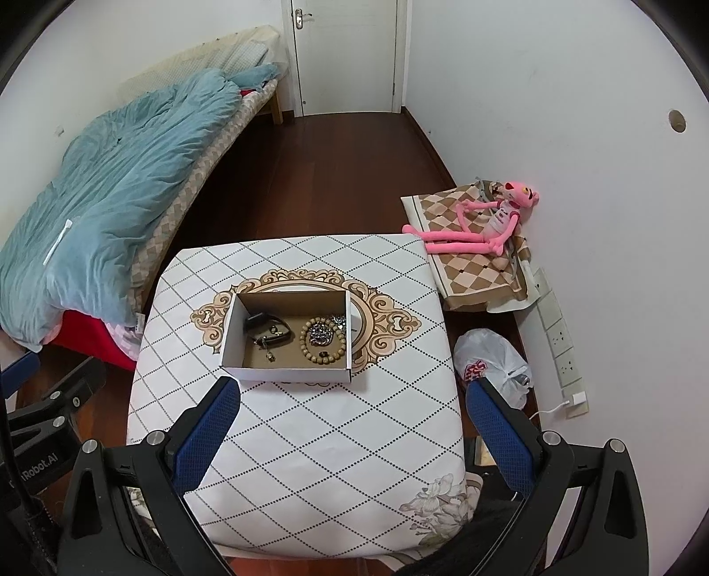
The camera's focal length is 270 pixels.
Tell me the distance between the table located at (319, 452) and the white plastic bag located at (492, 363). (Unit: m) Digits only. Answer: 0.553
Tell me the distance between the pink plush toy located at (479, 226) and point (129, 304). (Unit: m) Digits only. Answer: 1.068
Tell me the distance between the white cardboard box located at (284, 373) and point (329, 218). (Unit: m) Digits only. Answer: 1.003
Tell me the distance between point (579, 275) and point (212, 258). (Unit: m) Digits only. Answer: 0.870
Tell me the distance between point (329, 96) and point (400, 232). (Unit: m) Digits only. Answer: 1.614
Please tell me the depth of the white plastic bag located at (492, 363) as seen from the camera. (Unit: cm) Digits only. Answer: 67.7
